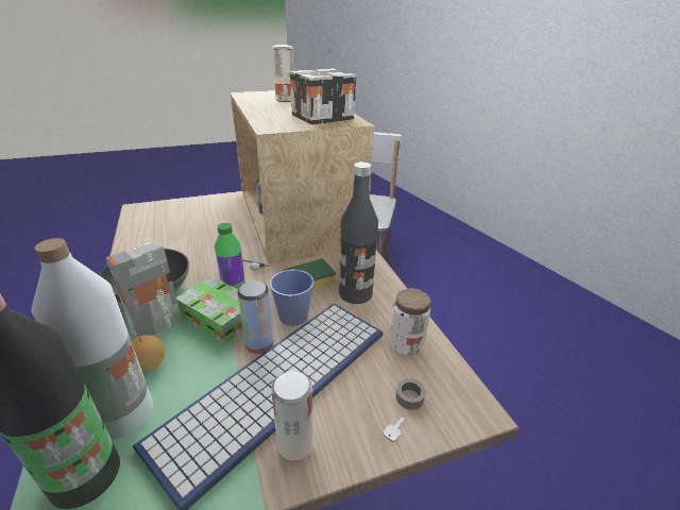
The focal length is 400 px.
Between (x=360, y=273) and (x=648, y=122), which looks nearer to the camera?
(x=360, y=273)

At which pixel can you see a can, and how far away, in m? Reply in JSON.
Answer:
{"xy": [283, 71], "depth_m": 1.039}

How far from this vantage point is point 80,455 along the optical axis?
48.0 cm

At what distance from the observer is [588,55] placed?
2.13 m

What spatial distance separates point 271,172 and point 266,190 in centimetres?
4.3

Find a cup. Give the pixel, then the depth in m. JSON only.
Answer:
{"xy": [292, 304], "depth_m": 0.765}

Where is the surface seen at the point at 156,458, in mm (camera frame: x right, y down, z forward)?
(-255, 283, 556)

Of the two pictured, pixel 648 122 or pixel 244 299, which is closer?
pixel 244 299

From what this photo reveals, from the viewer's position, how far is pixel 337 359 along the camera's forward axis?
2.333 feet

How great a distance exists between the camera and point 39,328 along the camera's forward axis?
1.389 ft

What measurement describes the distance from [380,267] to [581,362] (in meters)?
1.55

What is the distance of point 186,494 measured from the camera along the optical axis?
514 mm

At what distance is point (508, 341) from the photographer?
6.850 ft

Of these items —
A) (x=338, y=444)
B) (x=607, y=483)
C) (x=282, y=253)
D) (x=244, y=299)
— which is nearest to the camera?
(x=338, y=444)

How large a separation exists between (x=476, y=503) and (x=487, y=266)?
1589mm

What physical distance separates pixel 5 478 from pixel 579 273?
299.3cm

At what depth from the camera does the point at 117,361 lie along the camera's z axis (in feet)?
1.77

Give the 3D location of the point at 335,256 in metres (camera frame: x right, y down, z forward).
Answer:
(-0.012, 0.004, 1.029)

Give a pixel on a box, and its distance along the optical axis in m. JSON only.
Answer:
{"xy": [322, 96], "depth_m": 0.874}

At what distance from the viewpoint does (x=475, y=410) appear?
25.52 inches
